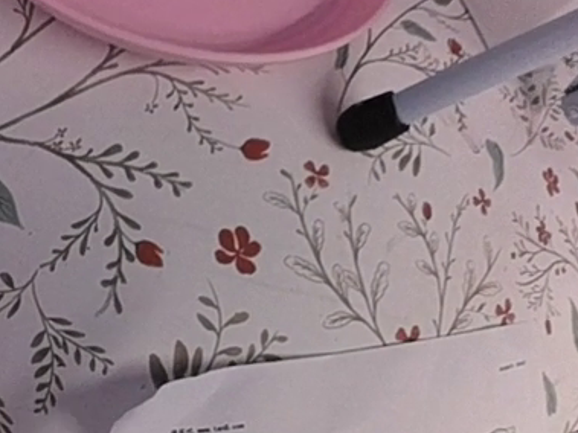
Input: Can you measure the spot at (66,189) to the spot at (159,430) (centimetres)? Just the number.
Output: 8
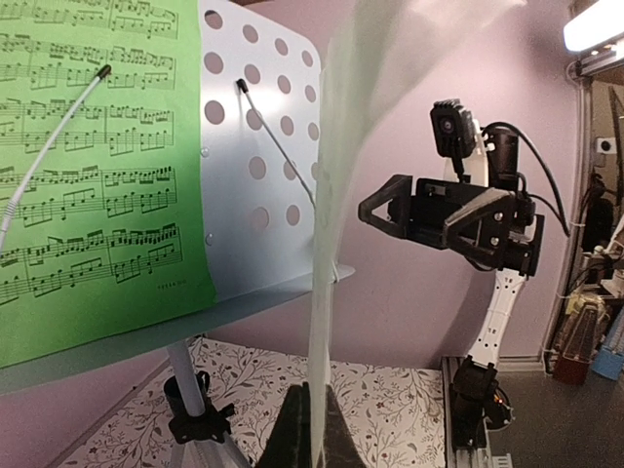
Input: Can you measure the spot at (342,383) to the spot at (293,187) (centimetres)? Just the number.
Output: 60
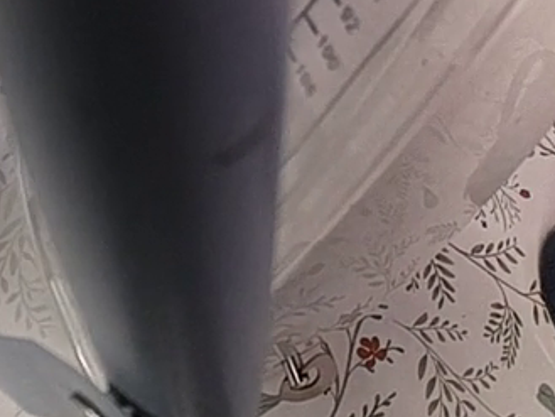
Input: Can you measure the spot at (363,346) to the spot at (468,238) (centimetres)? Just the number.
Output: 8
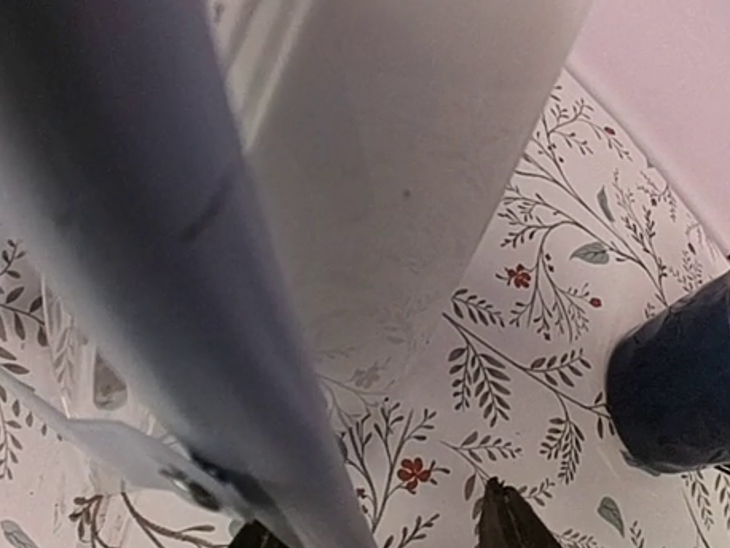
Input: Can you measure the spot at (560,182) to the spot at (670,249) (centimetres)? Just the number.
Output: 10
